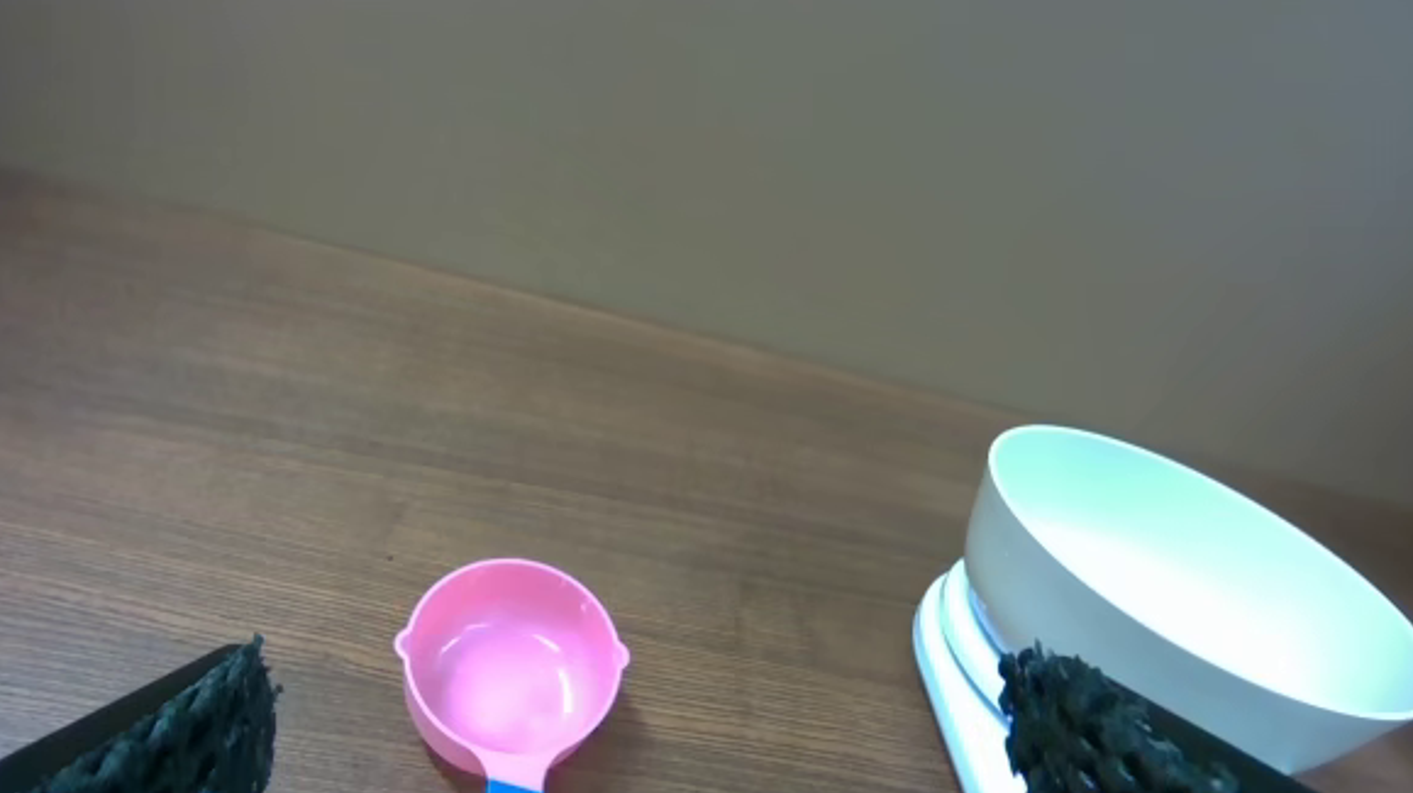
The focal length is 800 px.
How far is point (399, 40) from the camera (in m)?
0.53
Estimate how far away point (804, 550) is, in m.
0.42
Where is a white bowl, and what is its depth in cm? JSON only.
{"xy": [1136, 567], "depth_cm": 38.0}
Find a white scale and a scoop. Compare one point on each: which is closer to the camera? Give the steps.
White scale: pixel (952, 640), depth ≈ 34.1 cm
Scoop: pixel (513, 652), depth ≈ 30.0 cm
Compare the depths: 30.0 < 34.1
Closer: scoop
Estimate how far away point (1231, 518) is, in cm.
36.3
